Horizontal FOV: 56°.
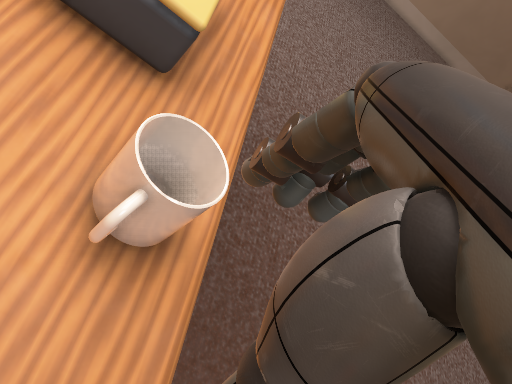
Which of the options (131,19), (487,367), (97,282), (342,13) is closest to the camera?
(487,367)

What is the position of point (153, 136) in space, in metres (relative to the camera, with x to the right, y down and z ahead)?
(-0.093, -0.050, 0.431)

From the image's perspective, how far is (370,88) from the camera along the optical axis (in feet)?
0.422

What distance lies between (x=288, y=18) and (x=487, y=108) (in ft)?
8.646

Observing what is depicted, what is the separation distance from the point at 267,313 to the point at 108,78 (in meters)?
0.458

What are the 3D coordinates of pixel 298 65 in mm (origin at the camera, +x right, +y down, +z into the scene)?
(214, -638, 2405)

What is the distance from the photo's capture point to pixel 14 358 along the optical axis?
0.341 meters

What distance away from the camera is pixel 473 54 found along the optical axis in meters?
3.857

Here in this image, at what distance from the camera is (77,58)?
1.632ft

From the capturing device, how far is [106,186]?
40.8 cm

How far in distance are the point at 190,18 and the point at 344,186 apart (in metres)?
0.338

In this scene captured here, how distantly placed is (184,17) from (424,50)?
11.983 ft

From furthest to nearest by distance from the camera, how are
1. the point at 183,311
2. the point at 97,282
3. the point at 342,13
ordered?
the point at 342,13, the point at 183,311, the point at 97,282

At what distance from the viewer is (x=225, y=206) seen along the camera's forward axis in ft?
5.438

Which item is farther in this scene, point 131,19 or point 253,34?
point 253,34

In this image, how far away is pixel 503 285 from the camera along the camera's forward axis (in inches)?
2.69

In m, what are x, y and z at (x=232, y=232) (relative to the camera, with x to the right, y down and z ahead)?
(-0.080, 0.138, 1.624)

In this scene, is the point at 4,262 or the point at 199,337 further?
the point at 199,337

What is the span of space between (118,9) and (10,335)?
336 mm

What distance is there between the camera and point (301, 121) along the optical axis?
186 millimetres

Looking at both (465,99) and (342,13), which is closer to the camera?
(465,99)

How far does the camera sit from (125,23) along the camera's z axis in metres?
0.512

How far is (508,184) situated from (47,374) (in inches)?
14.22
